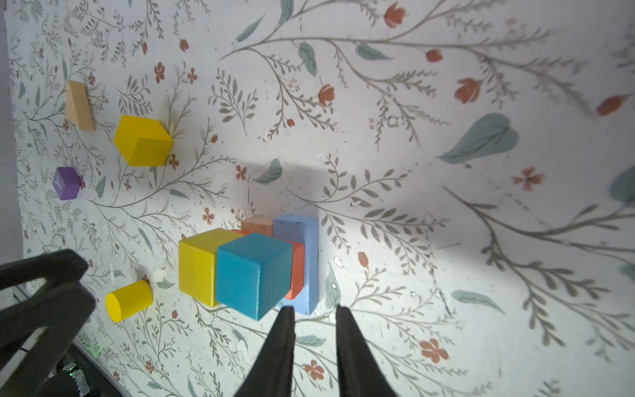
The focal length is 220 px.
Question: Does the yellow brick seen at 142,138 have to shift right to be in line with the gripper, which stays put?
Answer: Yep

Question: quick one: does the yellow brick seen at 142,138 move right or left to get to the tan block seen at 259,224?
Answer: Right

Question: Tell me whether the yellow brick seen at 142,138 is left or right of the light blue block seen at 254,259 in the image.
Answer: Left

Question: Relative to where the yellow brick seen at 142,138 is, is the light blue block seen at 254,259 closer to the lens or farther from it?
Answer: Closer

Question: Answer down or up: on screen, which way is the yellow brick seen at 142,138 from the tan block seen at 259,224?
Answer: Up

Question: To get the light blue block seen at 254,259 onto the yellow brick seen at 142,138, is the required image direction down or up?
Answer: Up

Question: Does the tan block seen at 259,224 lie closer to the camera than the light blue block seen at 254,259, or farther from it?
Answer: Farther

